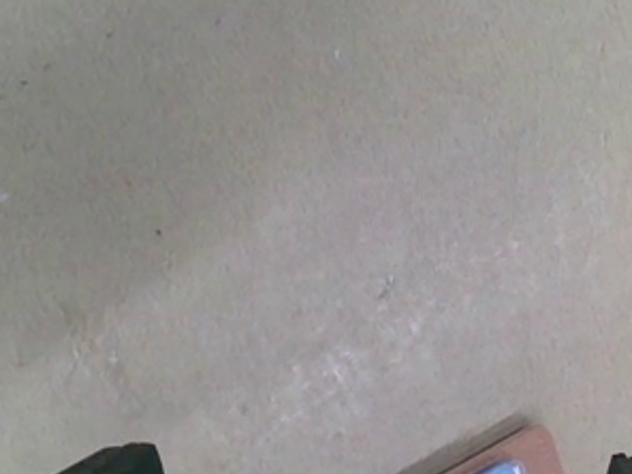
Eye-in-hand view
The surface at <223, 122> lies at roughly 0.222 meters from the camera.
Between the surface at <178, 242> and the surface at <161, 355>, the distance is 0.028 meters.
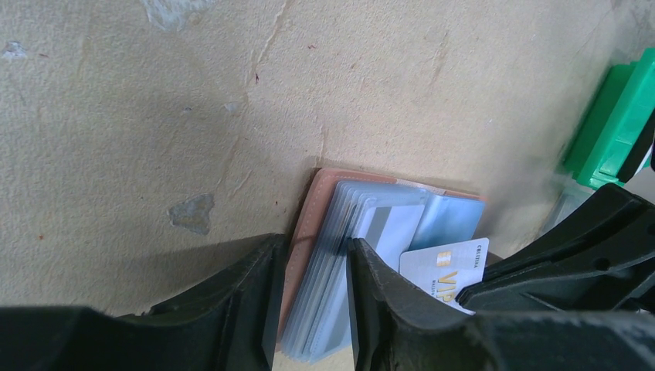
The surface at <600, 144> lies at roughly 0.292 meters from the camera.
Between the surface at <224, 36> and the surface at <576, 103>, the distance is 0.315 meters.
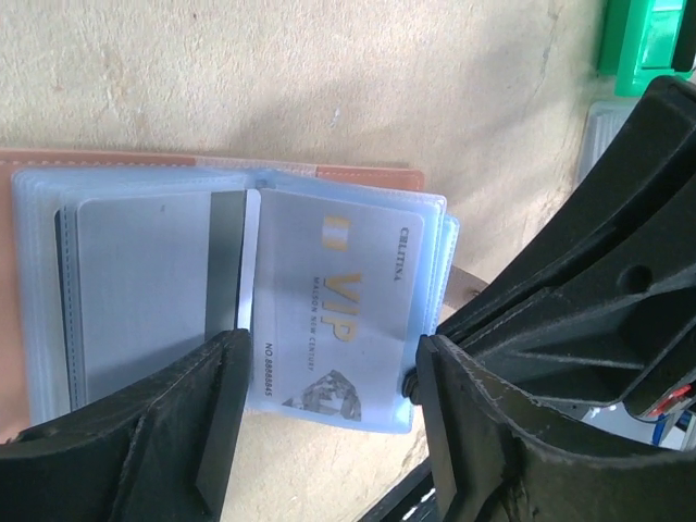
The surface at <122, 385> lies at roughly 0.135 meters from the camera.
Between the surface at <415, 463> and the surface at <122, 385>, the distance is 0.232 meters.
